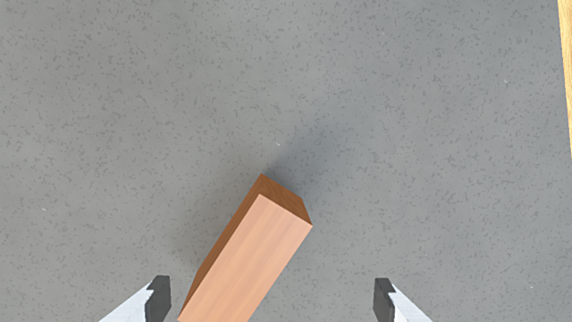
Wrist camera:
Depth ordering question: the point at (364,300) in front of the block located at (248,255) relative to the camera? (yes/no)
no
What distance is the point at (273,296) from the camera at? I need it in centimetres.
30.0 cm
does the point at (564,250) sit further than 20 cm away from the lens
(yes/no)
yes
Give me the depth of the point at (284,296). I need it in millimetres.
301 mm
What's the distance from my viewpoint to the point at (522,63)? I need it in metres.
0.276 m
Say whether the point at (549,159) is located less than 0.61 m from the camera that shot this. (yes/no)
yes
